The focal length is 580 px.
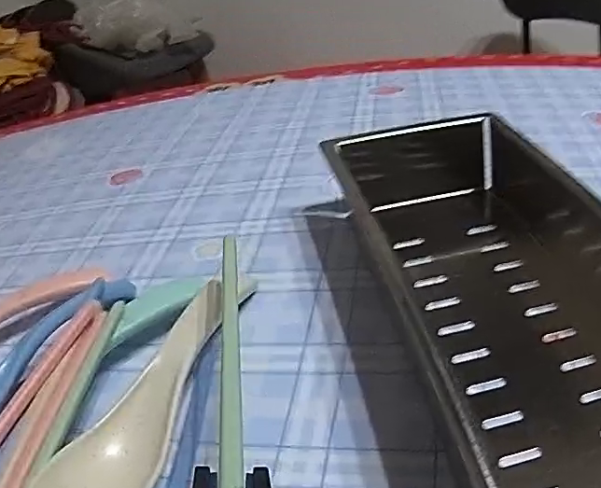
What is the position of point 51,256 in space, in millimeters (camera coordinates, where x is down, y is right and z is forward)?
(4, -151, 328)

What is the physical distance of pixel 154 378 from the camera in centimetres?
19.5

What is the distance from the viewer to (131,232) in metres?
0.332

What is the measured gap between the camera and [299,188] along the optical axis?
342mm

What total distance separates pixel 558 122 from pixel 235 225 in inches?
9.54

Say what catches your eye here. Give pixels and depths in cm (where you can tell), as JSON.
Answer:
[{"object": "cream spoon", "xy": [110, 462], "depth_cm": 17.1}, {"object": "long perforated steel tray", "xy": [558, 387], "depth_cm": 18.2}, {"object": "pale green chopstick", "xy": [231, 359]}, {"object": "teal spoon", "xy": [166, 299], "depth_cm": 23.7}]

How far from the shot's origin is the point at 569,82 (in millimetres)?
449

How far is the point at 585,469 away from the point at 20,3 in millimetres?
1489

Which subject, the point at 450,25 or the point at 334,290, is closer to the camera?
the point at 334,290

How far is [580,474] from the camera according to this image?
152mm

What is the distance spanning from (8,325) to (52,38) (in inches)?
36.09

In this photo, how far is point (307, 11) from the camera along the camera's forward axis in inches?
48.08

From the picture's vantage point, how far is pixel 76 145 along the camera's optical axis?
0.511 meters

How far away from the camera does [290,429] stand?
18.8cm

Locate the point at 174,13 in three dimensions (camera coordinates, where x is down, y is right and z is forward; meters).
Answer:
(-0.478, -0.241, 1.089)

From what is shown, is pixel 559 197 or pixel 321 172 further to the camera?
pixel 321 172

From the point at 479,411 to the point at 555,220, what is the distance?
0.103m

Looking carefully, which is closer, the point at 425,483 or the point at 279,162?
the point at 425,483
